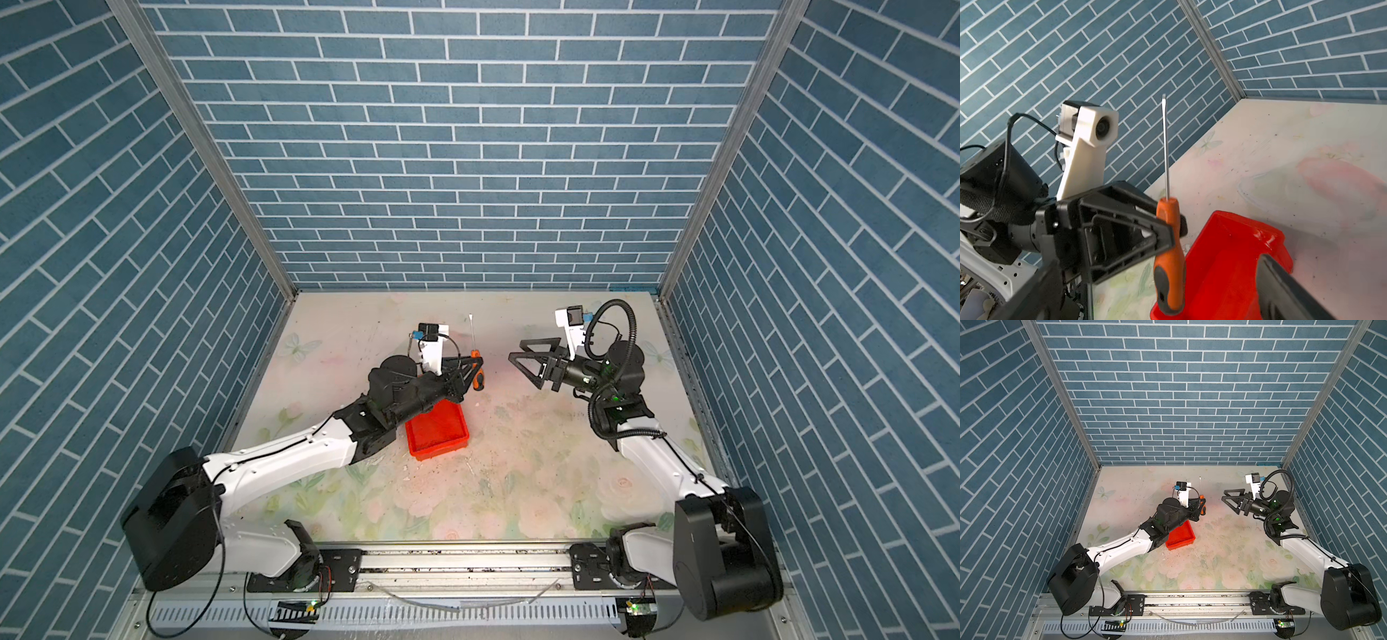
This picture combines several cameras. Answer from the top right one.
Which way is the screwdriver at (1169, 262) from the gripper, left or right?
Should be right.
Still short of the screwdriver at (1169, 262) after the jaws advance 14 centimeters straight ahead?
No.
